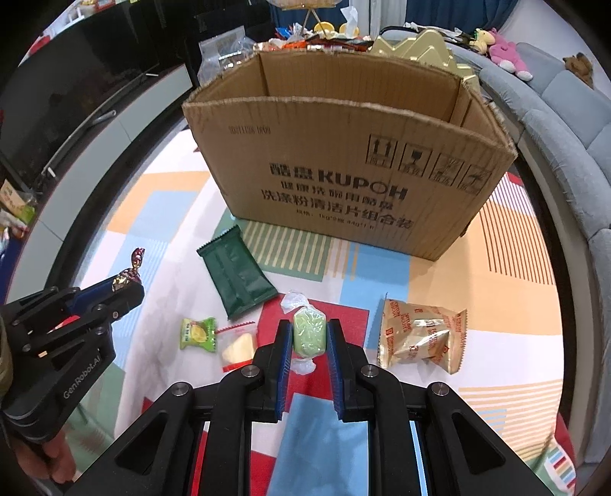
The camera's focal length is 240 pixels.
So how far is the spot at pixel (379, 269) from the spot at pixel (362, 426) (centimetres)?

14.9 centimetres

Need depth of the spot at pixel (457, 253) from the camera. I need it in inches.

8.9 inches

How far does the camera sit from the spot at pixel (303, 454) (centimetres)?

15.2 centimetres

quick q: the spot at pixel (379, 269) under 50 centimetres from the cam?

Yep

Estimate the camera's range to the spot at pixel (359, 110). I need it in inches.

4.2 inches

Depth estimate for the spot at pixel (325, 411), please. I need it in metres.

0.170 metres

